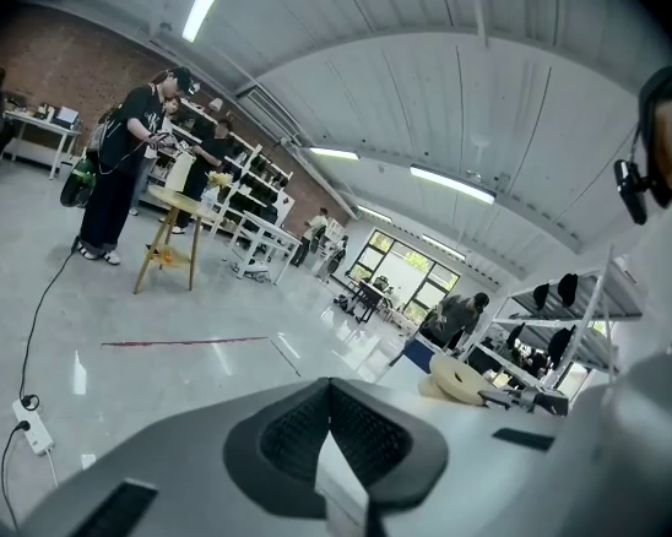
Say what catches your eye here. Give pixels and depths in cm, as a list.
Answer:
- box [459,383]: 36.5 cm

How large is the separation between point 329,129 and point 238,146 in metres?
1.725

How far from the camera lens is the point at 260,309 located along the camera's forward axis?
1875mm

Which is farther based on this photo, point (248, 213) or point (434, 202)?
point (434, 202)

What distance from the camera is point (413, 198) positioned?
3890 mm

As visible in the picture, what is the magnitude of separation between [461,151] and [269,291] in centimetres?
315.0

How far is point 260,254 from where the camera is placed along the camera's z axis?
378.0 cm

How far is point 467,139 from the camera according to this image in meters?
1.720

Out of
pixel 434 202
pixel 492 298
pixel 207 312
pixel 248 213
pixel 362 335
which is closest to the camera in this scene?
pixel 207 312

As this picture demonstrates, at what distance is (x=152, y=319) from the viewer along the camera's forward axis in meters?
0.850

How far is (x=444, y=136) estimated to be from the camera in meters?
1.926

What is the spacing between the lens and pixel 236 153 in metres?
2.990

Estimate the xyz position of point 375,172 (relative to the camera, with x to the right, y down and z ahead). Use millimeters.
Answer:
(867, -2091, 3812)

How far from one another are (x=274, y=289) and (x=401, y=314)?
3.844 m

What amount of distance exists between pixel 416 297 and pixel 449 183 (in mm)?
3593

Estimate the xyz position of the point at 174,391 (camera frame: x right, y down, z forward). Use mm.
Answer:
(-779, 579, 591)

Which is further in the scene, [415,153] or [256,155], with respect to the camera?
[256,155]

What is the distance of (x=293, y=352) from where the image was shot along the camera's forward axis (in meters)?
1.520
